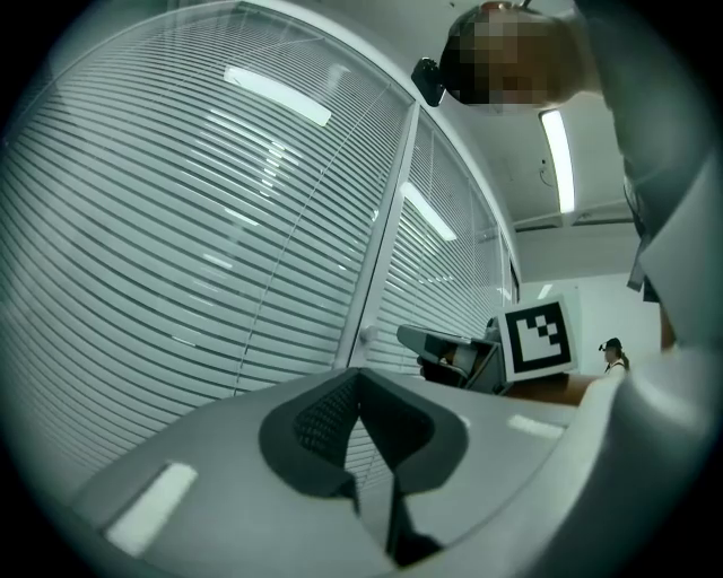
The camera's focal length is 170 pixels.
### which of the surface at (x=295, y=329) and the surface at (x=418, y=305) does the camera see from farther away
surface at (x=418, y=305)

### What is the distance between the camera and the surface at (x=205, y=262)? (in centimetres) No need to be exact. Digits only.
19

### What depth would a depth sensor at the camera report for the surface at (x=472, y=289)? (in centimetres) No need to be exact. Digits only.
72

### Could you check which is nearer to the camera, the surface at (x=241, y=342) or the surface at (x=425, y=160)?
surface at (x=241, y=342)

